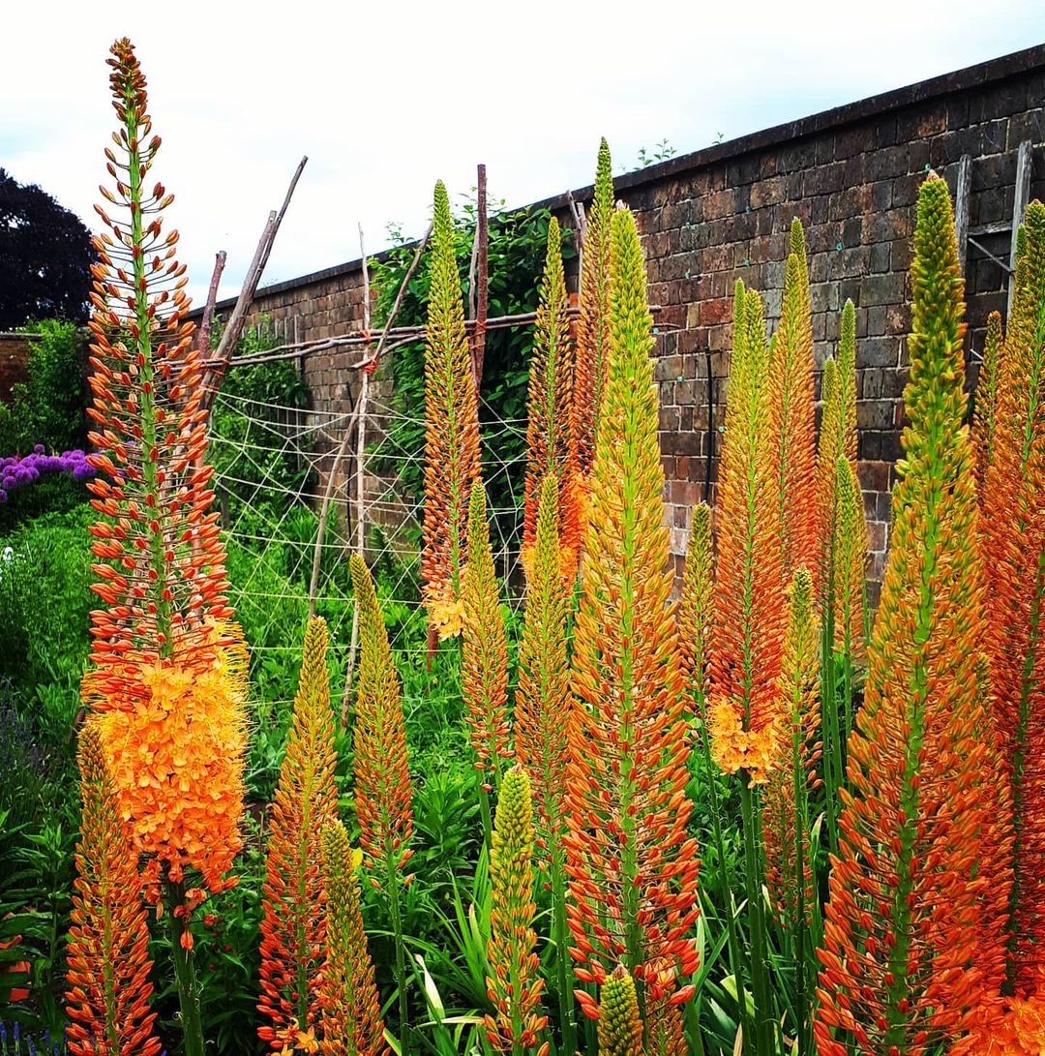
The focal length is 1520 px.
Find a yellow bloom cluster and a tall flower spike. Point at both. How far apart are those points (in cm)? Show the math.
Yellow bloom cluster: at (183, 761), depth ≈ 95.5 cm
Tall flower spike: at (160, 532), depth ≈ 92.3 cm
Offset in the image plane ≈ 14.3 cm
Depth offset = 95.5 − 92.3 = 3.2 cm
Straight-line distance = √(offset in the image plane² + depth offset²) = √(14.3² + 3.2²) = 14.7 cm
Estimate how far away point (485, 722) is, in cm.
106.9
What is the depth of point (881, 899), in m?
0.753
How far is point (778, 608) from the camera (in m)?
0.973
